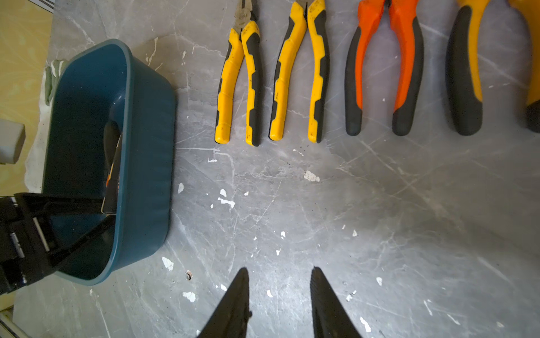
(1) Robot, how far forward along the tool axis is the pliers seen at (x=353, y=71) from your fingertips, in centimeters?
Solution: Something like 11.1 cm.
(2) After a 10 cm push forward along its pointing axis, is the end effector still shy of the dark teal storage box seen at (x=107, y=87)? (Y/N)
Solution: Y
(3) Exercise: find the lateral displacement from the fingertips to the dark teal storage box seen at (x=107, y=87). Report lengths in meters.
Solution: 0.249 m to the left.
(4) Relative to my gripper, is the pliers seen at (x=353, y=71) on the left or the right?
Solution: Looks like right.
